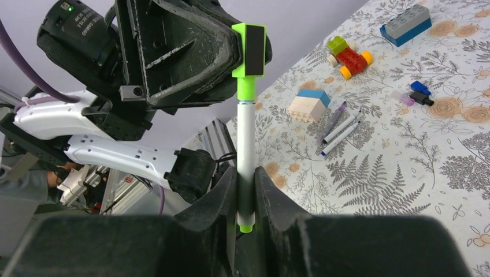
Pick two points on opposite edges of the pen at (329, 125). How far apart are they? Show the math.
Actual span ≈ 10.3 cm
Opposite edges: (316, 145), (346, 101)
Span in pixels = √((346 - 316)² + (145 - 101)²) = 53 px
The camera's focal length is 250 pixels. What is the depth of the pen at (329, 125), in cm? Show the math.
Depth = focal length · actual span / span in pixels = 250 · 10.3 / 53 = 48.6 cm
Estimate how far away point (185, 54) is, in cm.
14.7
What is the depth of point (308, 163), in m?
0.459
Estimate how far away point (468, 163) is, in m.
0.306
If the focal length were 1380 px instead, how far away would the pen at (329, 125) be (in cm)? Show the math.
Depth = focal length · actual span / span in pixels = 1380 · 10.3 / 53 = 268.2 cm
